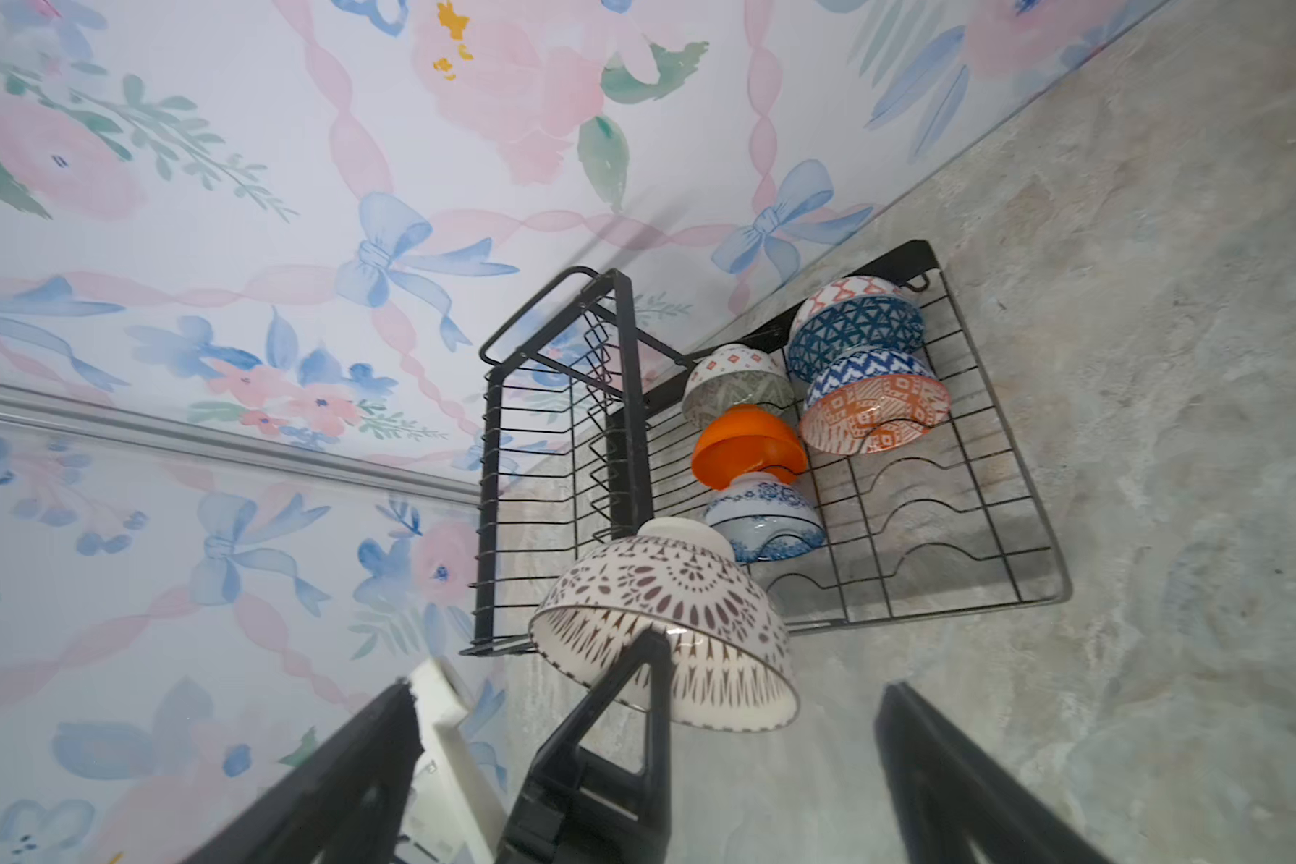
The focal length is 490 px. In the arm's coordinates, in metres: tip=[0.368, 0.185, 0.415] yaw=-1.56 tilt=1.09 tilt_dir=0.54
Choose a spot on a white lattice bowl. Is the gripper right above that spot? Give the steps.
White lattice bowl: at (720, 689)
Going straight down, the gripper lands at: (1013, 670)
Gap right in the image ≈ -0.084 m
Gap up in the image ≈ -0.005 m
Image right, in the arm's axes = (cos(yaw), sin(yaw)) = (cos(-1.56), sin(-1.56)) = (0.011, -1.000)
Image up, in the arm's axes = (-sin(yaw), cos(yaw)) = (1.000, 0.011)
Move = gap right · image right + gap up · image up = -0.084 · (0.011, -1.000) + (-0.005) · (1.000, 0.011) = (-0.006, 0.084) m
New position = tip + move = (0.368, 0.185) + (-0.006, 0.084) = (0.362, 0.269) m
Distance to move = √((-0.006)² + 0.084²) = 0.084 m
Lined up (within 0.02 m)? 0.084 ≥ 0.02, so no
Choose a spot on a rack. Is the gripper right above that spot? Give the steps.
Rack: at (933, 514)
Going straight down, the gripper lands at: (1013, 670)
Gap right in the image ≈ -0.027 m
Gap up in the image ≈ 0.113 m
Image right, in the arm's axes = (cos(yaw), sin(yaw)) = (cos(-1.56), sin(-1.56)) = (0.011, -1.000)
Image up, in the arm's axes = (-sin(yaw), cos(yaw)) = (1.000, 0.011)
Move = gap right · image right + gap up · image up = -0.027 · (0.011, -1.000) + 0.113 · (1.000, 0.011) = (0.113, 0.028) m
New position = tip + move = (0.368, 0.185) + (0.113, 0.028) = (0.481, 0.213) m
Distance to move = √(0.113² + 0.028²) = 0.116 m
Lined up (within 0.02 m)? 0.116 ≥ 0.02, so no
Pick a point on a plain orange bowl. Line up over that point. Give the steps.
Plain orange bowl: at (750, 441)
Going straight down, the gripper lands at: (1013, 670)
Gap right in the image ≈ -0.150 m
Gap up in the image ≈ 0.187 m
Image right, in the arm's axes = (cos(yaw), sin(yaw)) = (cos(-1.56), sin(-1.56)) = (0.011, -1.000)
Image up, in the arm's axes = (-sin(yaw), cos(yaw)) = (1.000, 0.011)
Move = gap right · image right + gap up · image up = -0.150 · (0.011, -1.000) + 0.187 · (1.000, 0.011) = (0.185, 0.152) m
New position = tip + move = (0.368, 0.185) + (0.185, 0.152) = (0.553, 0.337) m
Distance to move = √(0.185² + 0.152²) = 0.239 m
Already lined up (within 0.02 m)? 0.239 ≥ 0.02, so no
